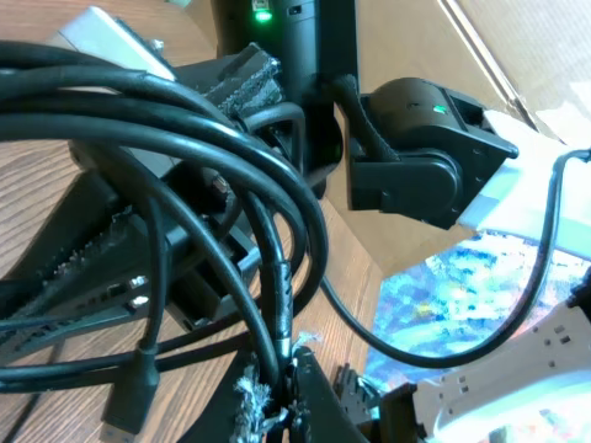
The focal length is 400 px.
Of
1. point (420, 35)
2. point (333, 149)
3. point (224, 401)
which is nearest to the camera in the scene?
point (224, 401)

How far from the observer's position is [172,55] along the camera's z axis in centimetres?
75.6

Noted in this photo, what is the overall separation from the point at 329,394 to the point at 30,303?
128 mm

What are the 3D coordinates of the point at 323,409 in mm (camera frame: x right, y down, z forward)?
(4, 29, 63)

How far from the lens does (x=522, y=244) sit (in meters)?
0.909

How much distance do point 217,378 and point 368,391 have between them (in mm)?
285

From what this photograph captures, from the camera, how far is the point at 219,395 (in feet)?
0.219

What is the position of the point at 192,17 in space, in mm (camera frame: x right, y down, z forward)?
(-237, -470, 912)

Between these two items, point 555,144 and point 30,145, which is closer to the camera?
point 555,144

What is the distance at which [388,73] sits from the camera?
79.9 centimetres

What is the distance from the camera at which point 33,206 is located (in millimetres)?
386

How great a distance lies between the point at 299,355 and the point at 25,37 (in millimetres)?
591

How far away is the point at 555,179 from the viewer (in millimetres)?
225

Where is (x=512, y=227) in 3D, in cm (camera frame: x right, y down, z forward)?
(12.8, 0.3, 23.8)

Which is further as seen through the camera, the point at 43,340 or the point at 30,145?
the point at 30,145

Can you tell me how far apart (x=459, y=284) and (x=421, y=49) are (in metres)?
0.555

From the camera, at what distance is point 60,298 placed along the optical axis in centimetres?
14.4

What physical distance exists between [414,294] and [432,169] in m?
0.892

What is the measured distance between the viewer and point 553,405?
34.4cm

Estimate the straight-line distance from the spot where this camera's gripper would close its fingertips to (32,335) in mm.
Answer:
112

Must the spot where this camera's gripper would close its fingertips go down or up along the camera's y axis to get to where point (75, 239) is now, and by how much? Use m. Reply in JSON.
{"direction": "up", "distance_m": 0.027}

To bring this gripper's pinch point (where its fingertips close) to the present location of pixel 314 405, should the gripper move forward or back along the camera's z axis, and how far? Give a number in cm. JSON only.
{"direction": "back", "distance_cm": 3.1}

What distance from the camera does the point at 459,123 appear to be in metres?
0.205

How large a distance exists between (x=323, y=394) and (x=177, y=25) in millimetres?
932

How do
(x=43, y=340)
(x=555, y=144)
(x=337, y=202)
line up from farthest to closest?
(x=337, y=202) > (x=555, y=144) > (x=43, y=340)

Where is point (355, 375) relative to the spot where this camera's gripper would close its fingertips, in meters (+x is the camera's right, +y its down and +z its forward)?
(0.099, 0.213, 0.545)

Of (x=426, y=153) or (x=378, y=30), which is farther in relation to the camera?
(x=378, y=30)
